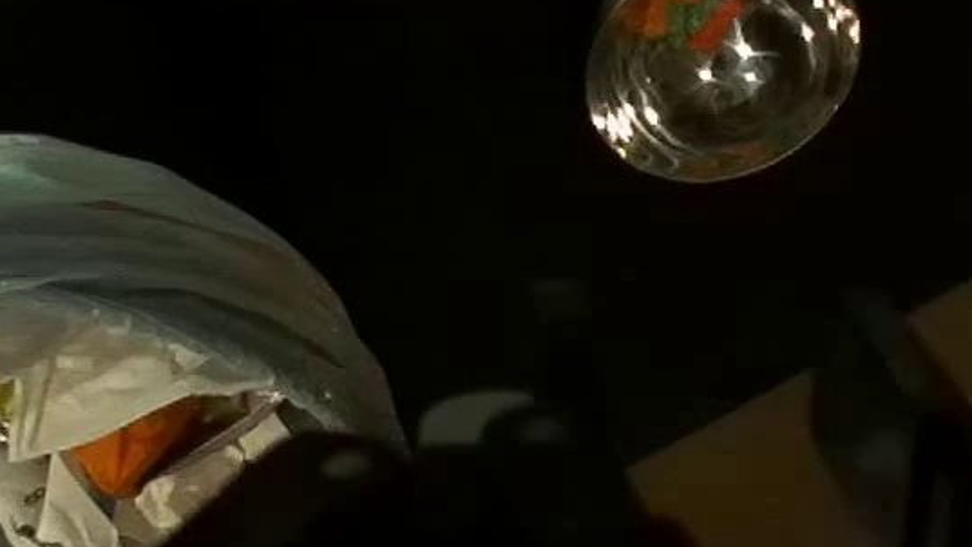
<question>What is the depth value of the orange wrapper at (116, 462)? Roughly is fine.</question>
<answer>About 449 millimetres.</answer>
